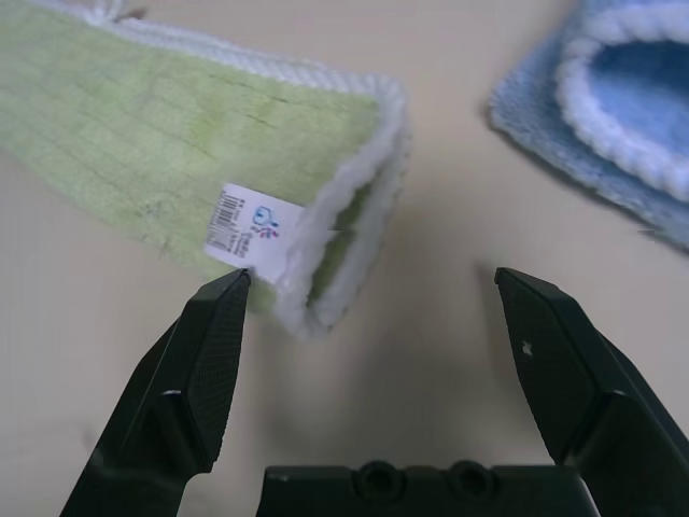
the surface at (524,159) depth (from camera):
0.152 m
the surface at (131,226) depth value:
0.210 m
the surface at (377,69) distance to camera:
0.185 m
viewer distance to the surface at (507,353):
0.139 m
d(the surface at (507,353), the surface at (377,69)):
0.129 m
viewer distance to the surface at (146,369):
0.084 m
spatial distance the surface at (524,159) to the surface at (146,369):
0.138 m
